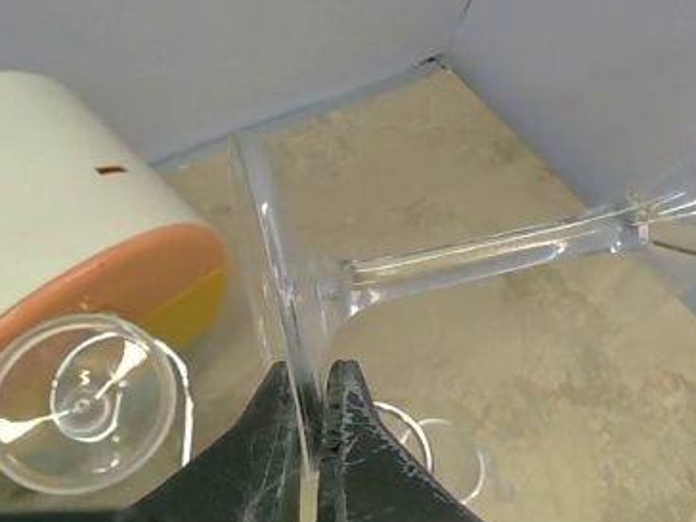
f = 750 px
Where along the depth axis is the point at x=56, y=180, counting from the camera? Tell me briefly.
The depth is 0.438 metres.
How far do you reckon the point at x=695, y=295 is from the point at x=568, y=211? Tell me briefly.
I get 0.181 metres.
How long would a straight line from the point at x=555, y=348 to the point at x=631, y=379 be? Tell me briefly.
Approximately 0.088 metres.
Is the distance from the camera to the point at x=568, y=211 greater than the distance to the point at x=631, y=379?
yes
